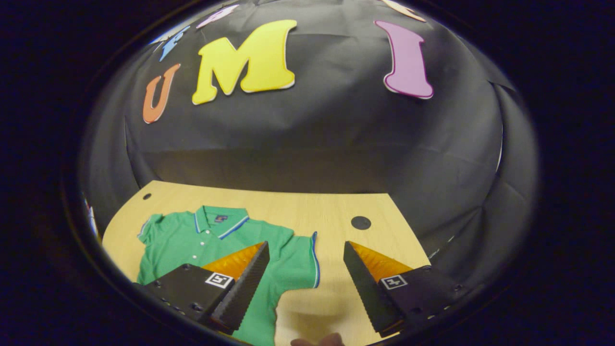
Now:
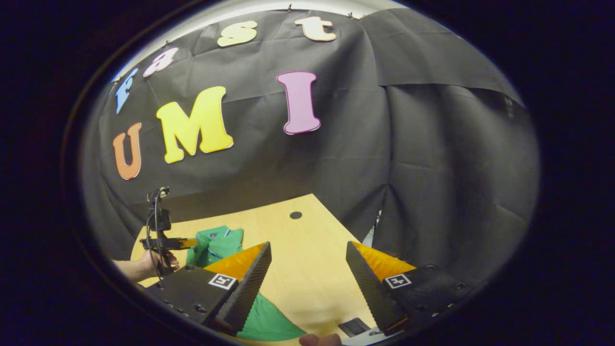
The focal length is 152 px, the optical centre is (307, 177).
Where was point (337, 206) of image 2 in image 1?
[413, 220]
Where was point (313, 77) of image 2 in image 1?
[420, 38]
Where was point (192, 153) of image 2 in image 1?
[228, 91]
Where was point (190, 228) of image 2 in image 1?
[196, 197]
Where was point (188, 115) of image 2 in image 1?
[237, 47]
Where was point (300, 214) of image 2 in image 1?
[367, 223]
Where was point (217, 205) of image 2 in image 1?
[244, 175]
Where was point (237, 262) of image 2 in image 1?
on the gripper
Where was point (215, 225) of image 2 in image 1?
[231, 203]
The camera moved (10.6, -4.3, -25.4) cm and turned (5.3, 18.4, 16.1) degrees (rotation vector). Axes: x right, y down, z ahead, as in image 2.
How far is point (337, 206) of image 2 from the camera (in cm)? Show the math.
Match in image 1: (413, 220)
Lens distortion: too large to triangulate
Depth ≈ 75.8 cm
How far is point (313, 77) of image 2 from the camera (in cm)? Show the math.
Match in image 1: (420, 38)
Lens distortion: too large to triangulate
Depth ≈ 50.3 cm
